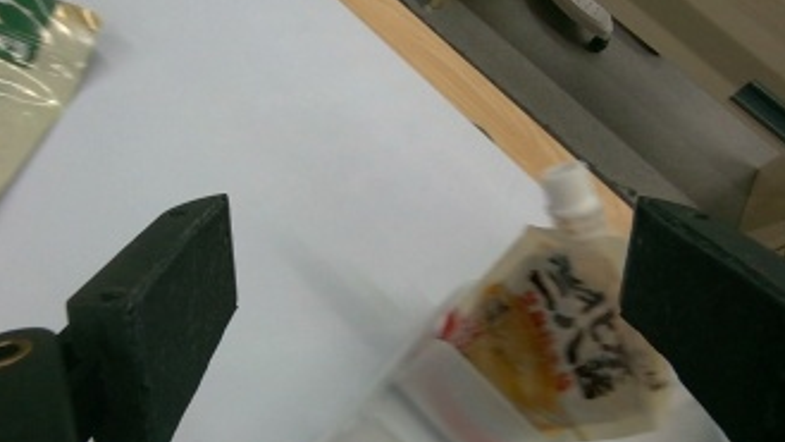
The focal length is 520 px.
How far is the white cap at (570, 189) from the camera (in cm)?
18.6
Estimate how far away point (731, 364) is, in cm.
7.2
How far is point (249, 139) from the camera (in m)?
0.35
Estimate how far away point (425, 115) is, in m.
0.42
